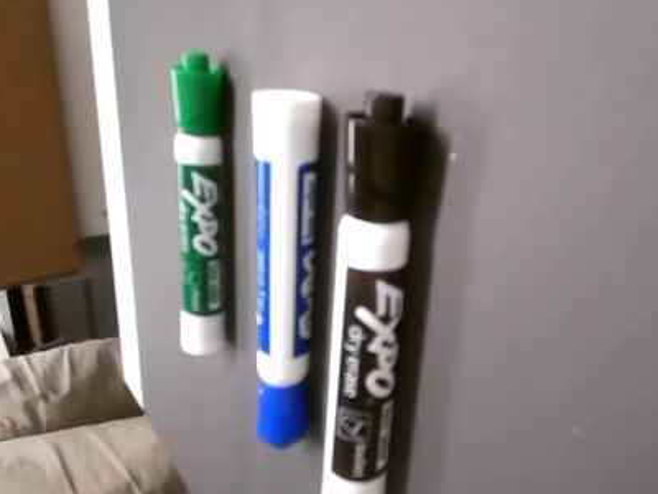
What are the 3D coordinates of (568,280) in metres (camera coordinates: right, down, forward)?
(0.045, 0.006, 0.104)

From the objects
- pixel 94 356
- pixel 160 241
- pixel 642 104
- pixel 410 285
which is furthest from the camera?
pixel 94 356

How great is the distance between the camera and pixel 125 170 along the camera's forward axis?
0.37 m

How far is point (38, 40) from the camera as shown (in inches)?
22.53

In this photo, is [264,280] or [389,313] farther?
[264,280]

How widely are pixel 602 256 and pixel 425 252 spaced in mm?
48

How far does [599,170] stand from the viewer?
0.09 meters

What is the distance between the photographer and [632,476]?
3.89 inches

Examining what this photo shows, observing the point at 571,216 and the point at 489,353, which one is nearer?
the point at 571,216

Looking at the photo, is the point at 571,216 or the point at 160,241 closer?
the point at 571,216

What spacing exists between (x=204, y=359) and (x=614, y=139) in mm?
250

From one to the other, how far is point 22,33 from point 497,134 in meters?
0.58

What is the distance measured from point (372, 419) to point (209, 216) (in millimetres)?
116

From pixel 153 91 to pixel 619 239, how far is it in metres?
0.25

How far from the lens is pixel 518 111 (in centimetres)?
10.7

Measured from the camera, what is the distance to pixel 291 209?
16.8 centimetres

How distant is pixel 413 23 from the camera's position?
0.419 feet

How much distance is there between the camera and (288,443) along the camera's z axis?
7.91 inches

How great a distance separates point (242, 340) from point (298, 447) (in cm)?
5.5

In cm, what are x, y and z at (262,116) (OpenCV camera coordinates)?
(-1.8, -3.6, 16.1)

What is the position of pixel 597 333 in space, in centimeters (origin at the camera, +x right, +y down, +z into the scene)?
(4.9, 1.6, 10.0)

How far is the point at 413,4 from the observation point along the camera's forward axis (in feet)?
0.42

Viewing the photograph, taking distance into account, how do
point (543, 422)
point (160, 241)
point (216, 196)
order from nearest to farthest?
point (543, 422) < point (216, 196) < point (160, 241)
